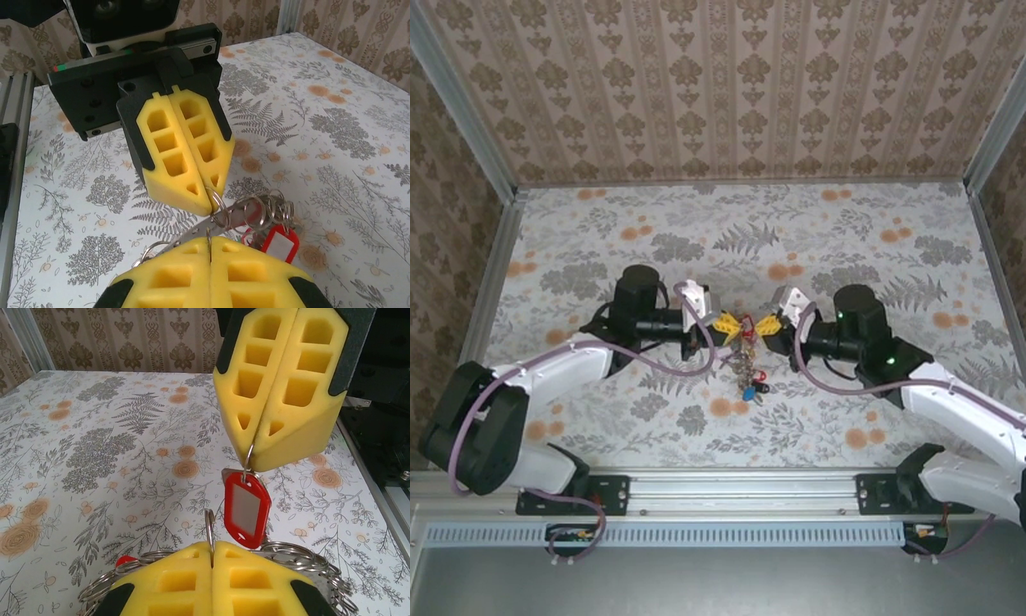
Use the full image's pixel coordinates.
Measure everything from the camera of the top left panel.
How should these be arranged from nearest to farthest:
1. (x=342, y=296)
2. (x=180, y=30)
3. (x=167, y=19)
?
1. (x=167, y=19)
2. (x=180, y=30)
3. (x=342, y=296)

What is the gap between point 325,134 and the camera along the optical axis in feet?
1.37

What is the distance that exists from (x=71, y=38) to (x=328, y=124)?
59.9 centimetres

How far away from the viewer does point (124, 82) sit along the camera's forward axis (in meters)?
0.13

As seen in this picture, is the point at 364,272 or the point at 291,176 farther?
the point at 291,176

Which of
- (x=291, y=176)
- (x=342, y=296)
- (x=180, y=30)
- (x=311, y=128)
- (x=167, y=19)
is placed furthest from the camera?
(x=311, y=128)

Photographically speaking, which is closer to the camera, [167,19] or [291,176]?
[167,19]

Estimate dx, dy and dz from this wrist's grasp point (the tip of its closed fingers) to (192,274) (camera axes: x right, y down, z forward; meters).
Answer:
(-0.005, -0.003, -0.025)

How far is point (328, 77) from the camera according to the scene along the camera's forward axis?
544 mm

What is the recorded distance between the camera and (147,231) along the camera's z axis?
30.4cm

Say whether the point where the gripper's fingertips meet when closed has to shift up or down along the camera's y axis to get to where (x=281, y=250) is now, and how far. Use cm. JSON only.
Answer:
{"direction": "down", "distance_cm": 2.6}

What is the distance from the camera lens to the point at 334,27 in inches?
25.53

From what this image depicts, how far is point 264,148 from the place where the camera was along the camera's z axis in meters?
0.40

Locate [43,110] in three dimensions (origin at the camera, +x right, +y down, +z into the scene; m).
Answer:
(-0.322, -0.086, 0.488)

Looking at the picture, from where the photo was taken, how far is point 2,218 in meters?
0.32

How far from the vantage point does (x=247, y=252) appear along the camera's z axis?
0.08m

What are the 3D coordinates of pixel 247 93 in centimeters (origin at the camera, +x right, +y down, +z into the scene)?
(8.4, -12.1, 50.5)

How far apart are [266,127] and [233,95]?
0.372 feet

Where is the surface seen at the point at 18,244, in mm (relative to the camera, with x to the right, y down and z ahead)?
(-226, 108, 296)

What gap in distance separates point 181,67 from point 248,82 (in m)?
0.43

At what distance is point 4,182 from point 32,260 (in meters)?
0.14

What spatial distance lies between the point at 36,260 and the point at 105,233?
7.8 cm

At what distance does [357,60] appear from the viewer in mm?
617

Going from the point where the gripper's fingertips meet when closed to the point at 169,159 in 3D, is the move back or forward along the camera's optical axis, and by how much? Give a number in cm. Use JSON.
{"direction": "forward", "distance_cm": 2.9}

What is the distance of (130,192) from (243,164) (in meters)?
0.17

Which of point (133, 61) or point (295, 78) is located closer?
point (133, 61)

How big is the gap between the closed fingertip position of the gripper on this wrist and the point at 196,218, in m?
0.23
